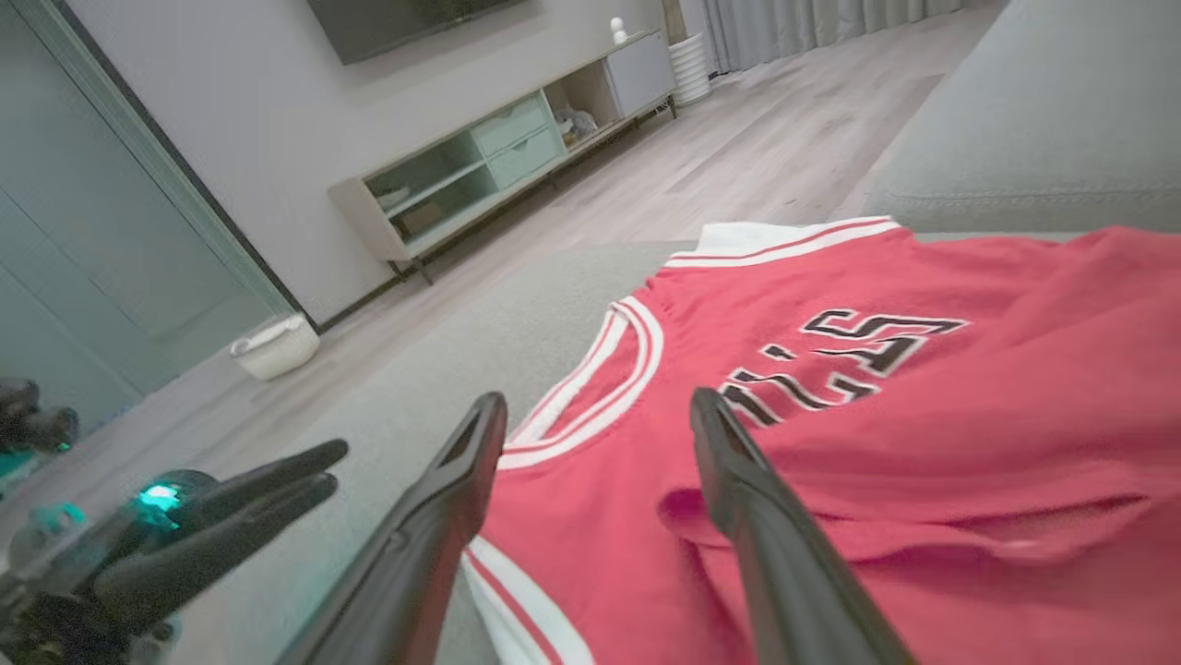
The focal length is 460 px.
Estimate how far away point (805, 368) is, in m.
0.204
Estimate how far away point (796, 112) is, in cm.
191.6
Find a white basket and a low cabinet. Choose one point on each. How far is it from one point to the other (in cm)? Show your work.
White basket: at (274, 346), depth: about 172.7 cm
Low cabinet: at (497, 157), depth: about 204.3 cm
Offset across the image: about 117.6 cm
Depth offset = 204.3 - 172.7 = 31.6 cm
Straight-line distance = sqrt(offset across the image^2 + depth offset^2) = sqrt(117.6^2 + 31.6^2) = 121.8 cm
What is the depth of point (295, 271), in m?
1.901
